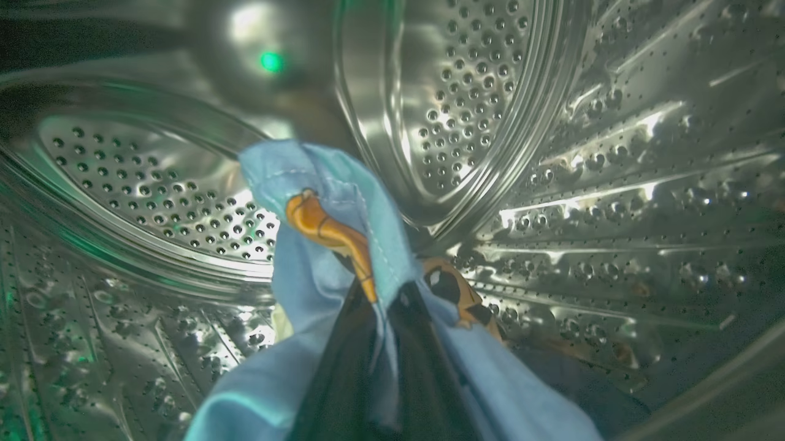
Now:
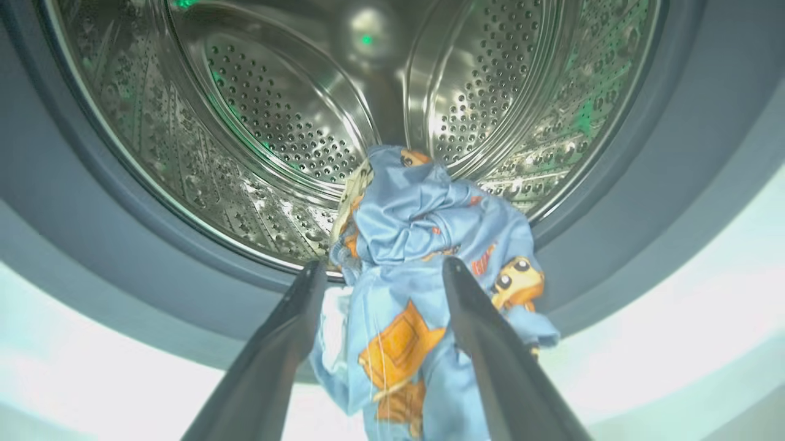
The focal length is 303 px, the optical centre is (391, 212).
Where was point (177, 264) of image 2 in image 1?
out of view
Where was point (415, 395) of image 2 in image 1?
out of view
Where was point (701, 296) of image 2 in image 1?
out of view
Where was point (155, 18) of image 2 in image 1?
out of view
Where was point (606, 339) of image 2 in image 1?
out of view
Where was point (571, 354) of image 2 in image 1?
out of view
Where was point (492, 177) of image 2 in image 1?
[518, 200]
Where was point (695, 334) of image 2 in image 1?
out of view
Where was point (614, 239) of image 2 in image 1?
out of view
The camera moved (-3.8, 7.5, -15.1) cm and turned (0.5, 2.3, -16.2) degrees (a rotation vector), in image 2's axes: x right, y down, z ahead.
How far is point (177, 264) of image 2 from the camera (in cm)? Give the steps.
Same point in image 1: out of view, so can't triangulate
Depth: about 16.7 cm
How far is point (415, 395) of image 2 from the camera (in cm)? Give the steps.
Same point in image 1: out of view, so can't triangulate
Depth: about 14.2 cm
